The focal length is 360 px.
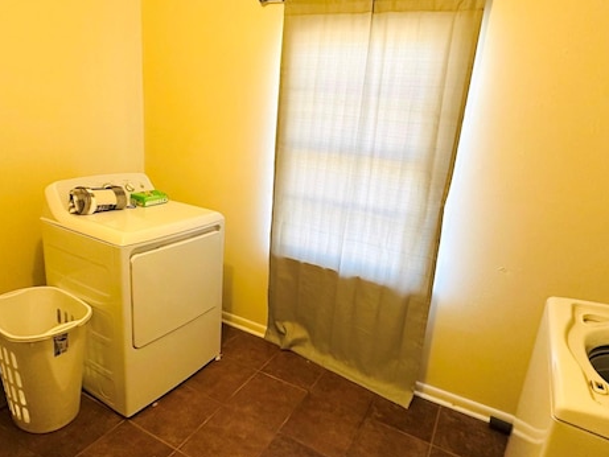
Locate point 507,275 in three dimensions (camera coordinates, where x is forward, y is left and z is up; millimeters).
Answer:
(1749, -946, -214)

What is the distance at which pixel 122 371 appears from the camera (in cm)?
166

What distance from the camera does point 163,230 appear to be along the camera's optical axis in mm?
1630

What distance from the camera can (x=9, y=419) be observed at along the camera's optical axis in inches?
65.5

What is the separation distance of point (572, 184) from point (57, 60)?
105 inches

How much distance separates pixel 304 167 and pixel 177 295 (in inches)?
37.0

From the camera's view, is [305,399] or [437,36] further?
[305,399]

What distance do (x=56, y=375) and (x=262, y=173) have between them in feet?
4.65

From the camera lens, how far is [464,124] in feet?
5.54

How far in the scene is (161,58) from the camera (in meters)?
2.38

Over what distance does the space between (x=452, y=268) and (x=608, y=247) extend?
61cm

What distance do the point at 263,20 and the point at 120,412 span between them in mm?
2155

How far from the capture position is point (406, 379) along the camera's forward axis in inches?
78.3

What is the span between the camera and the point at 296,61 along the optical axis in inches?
74.8

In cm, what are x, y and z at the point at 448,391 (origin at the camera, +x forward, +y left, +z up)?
(202, -76, -86)

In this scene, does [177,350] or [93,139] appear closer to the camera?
[177,350]

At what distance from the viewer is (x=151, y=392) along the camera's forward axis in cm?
180

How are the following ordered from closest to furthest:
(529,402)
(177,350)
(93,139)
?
1. (529,402)
2. (177,350)
3. (93,139)

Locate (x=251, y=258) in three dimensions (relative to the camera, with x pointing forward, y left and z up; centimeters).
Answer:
(241, 35, -19)

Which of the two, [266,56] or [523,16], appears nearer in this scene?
[523,16]

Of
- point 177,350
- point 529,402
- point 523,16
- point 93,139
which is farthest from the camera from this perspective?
point 93,139

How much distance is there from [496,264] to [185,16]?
90.0 inches

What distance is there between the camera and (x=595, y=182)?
1.52 metres
